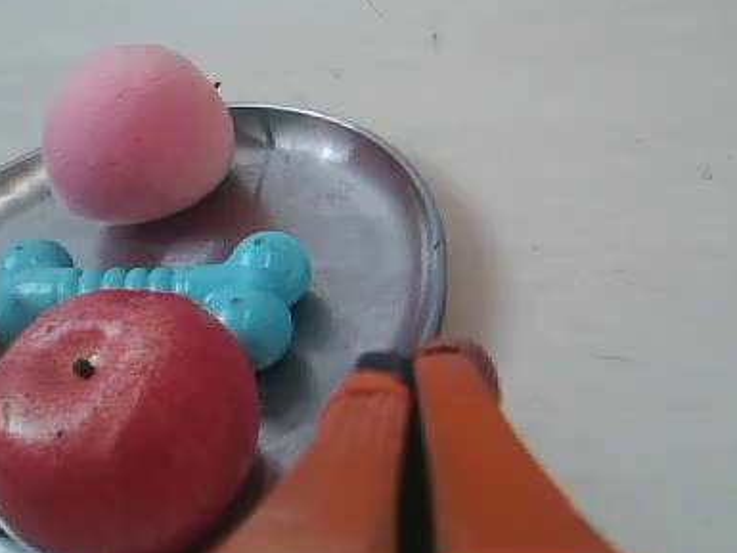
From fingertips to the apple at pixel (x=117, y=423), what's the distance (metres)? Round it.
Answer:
The apple at pixel (x=117, y=423) is located 0.15 m from the end effector's fingertips.
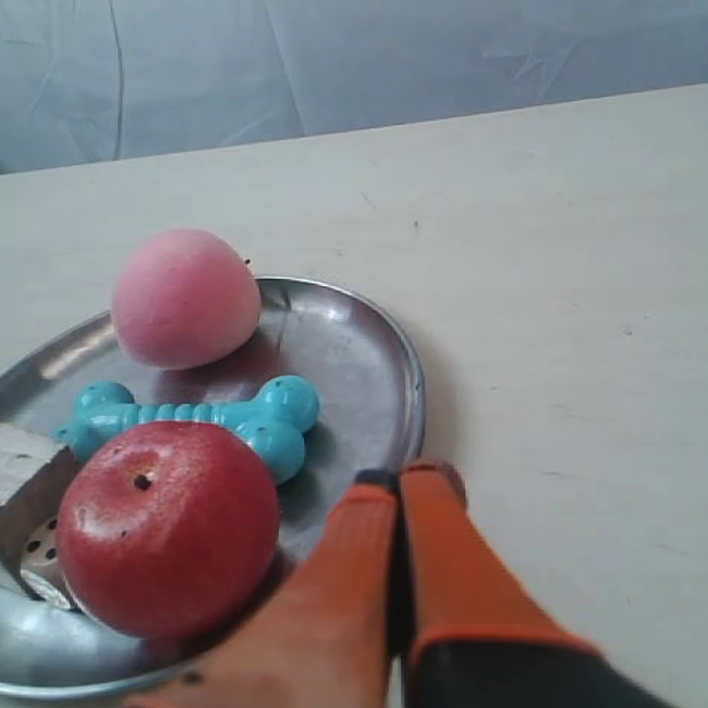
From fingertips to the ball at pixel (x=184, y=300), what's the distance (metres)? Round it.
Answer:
The ball at pixel (x=184, y=300) is located 0.28 m from the end effector's fingertips.
